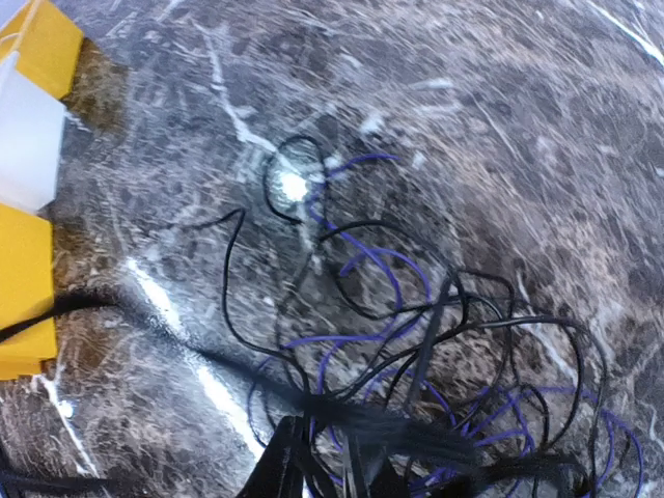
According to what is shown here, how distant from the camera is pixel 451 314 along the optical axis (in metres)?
0.141

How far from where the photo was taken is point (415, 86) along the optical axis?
17.0 centimetres

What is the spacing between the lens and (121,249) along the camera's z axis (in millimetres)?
191

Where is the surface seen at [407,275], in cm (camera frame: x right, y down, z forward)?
(3.6, 1.1, 14.9)

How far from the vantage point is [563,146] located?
0.143 meters

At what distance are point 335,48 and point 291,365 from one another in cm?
17.6

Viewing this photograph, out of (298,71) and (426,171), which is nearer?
(426,171)

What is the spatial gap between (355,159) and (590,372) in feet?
0.488

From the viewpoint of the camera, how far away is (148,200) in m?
0.194

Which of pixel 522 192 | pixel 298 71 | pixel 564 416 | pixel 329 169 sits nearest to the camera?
pixel 564 416

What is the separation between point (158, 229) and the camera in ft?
0.614

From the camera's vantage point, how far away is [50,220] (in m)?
0.219

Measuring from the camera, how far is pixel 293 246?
0.165 meters

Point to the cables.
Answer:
(415, 332)

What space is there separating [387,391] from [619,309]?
0.114m

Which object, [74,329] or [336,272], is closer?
[336,272]

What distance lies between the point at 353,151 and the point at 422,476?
153 mm

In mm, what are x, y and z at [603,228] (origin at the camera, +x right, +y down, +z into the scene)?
(131, -10, 130)
